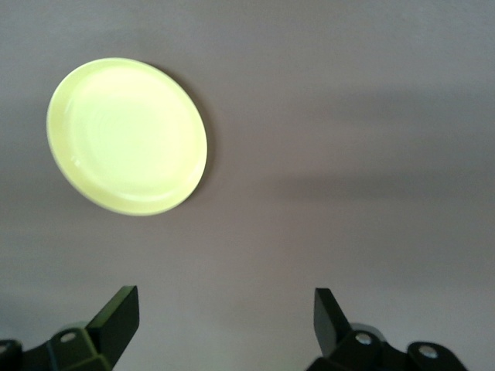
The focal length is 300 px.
1. In the wrist view, how should the gripper be shifted to sit in line with the yellow plate at pixel (x=126, y=129)? Answer in a sentence.
Depth aside, aligning with the yellow plate at pixel (x=126, y=129) needs a move of 13.5 cm to the left and 10.5 cm up.
2. Tell me how much farther the gripper must advance to line up with the yellow plate at pixel (x=126, y=129). Answer in a sentence.
Depth-wise, along the approach, the yellow plate at pixel (x=126, y=129) lies in front of the fingers by 20.9 cm.
